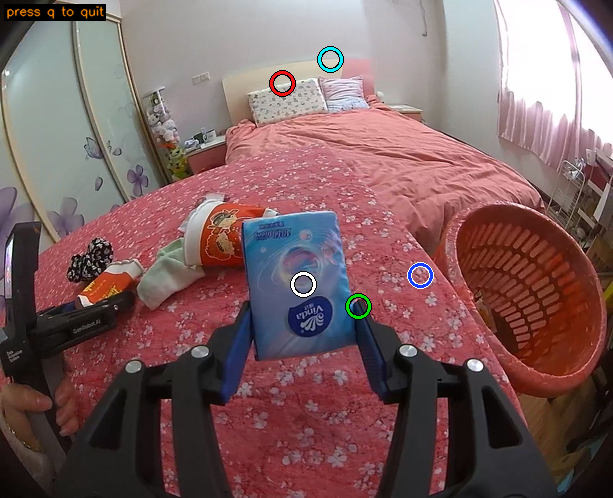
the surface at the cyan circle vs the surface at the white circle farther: The surface at the cyan circle
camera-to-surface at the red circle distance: 179.7 cm
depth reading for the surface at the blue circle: 18.4 cm
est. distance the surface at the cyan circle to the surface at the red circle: 58.9 cm
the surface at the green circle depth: 10.7 cm
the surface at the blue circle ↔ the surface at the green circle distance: 10.6 cm
